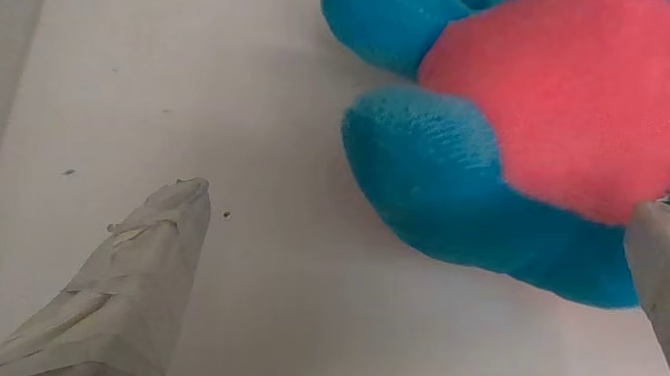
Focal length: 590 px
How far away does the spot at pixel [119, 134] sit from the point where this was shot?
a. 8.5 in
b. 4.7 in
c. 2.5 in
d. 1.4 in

a.

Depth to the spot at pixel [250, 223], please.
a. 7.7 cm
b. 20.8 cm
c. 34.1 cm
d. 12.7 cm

b.

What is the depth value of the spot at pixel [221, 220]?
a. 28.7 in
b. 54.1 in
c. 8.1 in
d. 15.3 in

c.

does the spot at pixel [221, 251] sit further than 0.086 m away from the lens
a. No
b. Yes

b.

